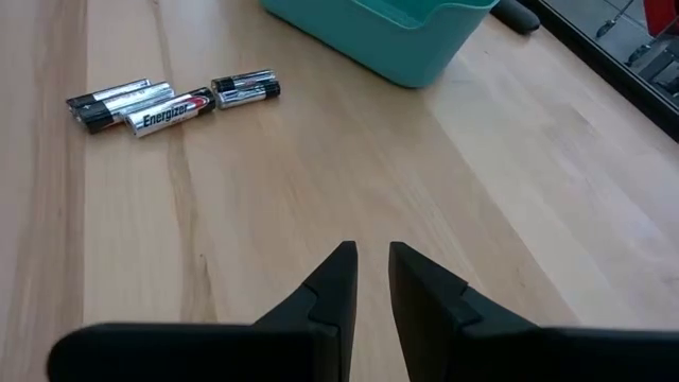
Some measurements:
Q1. gripper pushed 8 cm where it points... still short of the batteries at (x=170, y=104)? (yes/no)
A1. yes

Q2. To center the gripper on the batteries at (x=170, y=104), go left or right?
A2. For the batteries at (x=170, y=104), it's left.

